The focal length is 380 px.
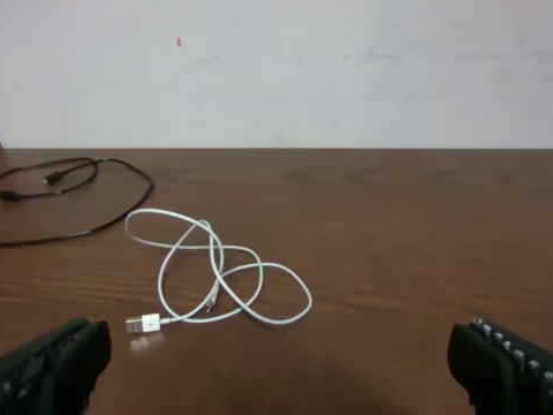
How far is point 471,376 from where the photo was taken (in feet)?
0.301

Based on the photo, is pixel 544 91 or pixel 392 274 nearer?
pixel 392 274

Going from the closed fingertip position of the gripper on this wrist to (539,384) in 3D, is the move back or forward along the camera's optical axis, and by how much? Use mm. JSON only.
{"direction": "back", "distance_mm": 27}

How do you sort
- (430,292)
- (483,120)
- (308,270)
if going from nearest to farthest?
(430,292) < (308,270) < (483,120)

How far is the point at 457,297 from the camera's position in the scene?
32.8cm

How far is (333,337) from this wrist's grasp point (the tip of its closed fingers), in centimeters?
21.9

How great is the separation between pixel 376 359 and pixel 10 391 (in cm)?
25.8

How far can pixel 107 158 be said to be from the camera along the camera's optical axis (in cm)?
61.9

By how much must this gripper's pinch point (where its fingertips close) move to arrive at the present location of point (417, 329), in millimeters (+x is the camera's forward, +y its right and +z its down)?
(205, 114, 65)

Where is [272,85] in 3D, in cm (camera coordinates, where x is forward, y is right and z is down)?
(57.7, -0.6, -18.7)

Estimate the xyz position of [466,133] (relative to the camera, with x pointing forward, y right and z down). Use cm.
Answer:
(59.0, 30.3, -11.9)

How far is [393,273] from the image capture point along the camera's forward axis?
1.172 feet

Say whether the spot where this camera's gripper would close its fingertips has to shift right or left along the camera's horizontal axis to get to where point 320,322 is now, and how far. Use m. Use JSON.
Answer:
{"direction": "right", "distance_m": 0.037}

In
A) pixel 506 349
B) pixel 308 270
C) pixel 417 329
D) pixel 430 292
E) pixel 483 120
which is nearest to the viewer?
pixel 506 349

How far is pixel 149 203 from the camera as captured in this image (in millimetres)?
489

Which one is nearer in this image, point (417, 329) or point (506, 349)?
point (506, 349)

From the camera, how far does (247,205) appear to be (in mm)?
474

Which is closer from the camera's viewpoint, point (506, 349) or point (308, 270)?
point (506, 349)

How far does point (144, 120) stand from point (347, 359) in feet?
1.673

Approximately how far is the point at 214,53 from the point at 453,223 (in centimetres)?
40.8

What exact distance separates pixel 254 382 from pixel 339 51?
460 mm

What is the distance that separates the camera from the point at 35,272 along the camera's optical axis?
380mm

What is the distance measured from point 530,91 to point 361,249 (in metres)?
0.397

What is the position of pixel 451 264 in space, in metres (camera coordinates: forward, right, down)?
(0.365, 0.172, 0.056)

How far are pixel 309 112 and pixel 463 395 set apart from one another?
449 mm

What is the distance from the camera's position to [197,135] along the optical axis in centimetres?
63.1

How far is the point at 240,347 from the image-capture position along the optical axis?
0.963 ft
